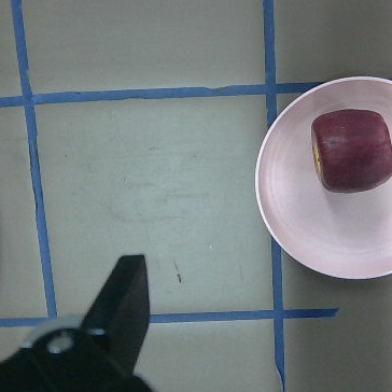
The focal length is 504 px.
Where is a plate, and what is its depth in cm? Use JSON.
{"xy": [360, 232], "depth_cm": 49.9}
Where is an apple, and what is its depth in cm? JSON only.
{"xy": [353, 150], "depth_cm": 40.4}
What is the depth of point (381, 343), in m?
0.53
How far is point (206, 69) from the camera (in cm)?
47.3
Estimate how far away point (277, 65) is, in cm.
47.1
